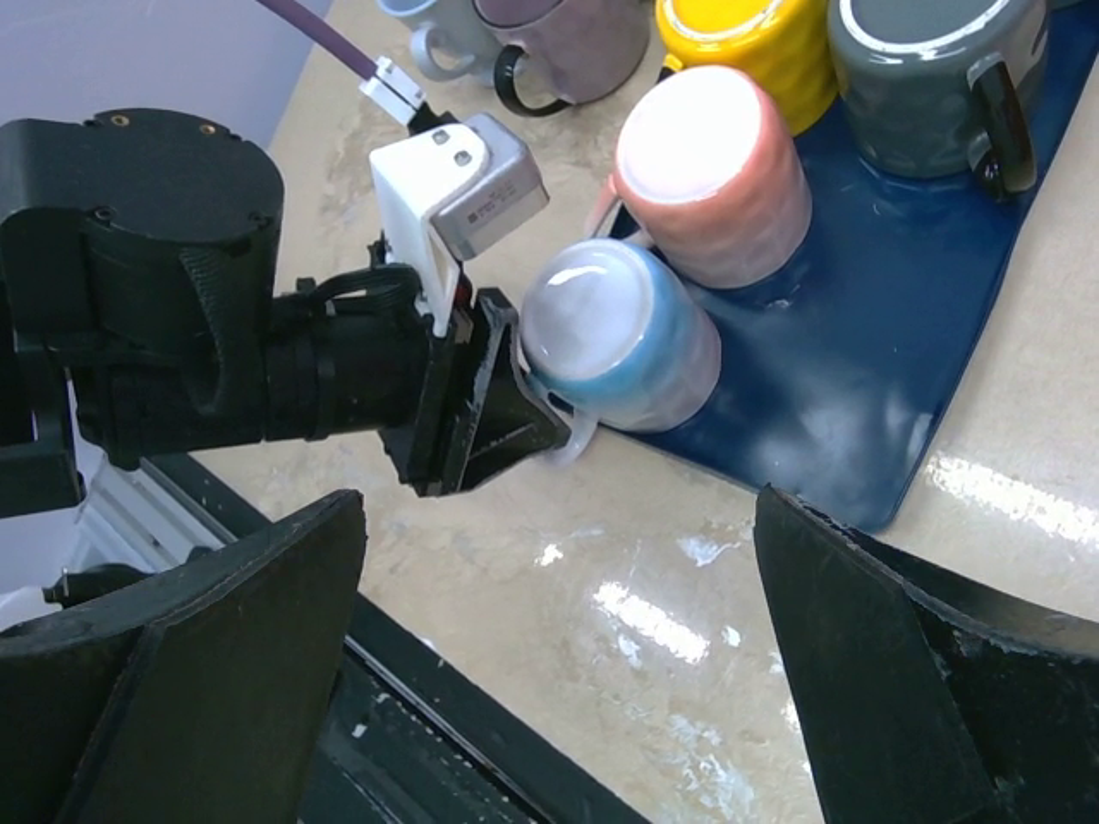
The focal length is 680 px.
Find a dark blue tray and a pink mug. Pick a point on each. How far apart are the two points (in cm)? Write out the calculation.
Dark blue tray: pixel (849, 347), depth ≈ 34.9 cm
Pink mug: pixel (708, 175), depth ≈ 30.9 cm
Gap in the image plane ≈ 11.1 cm
Depth gap = 34.9 - 30.9 = 4.0 cm
Total distance = sqrt(gap in the image plane^2 + depth gap^2) = sqrt(11.1^2 + 4.0^2) = 11.8 cm
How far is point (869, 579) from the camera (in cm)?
9.2
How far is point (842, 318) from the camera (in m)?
0.35
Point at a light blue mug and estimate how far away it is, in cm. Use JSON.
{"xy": [620, 344], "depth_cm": 31.5}
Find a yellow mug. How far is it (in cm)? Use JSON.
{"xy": [768, 38], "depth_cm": 32.0}
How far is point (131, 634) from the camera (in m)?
0.07
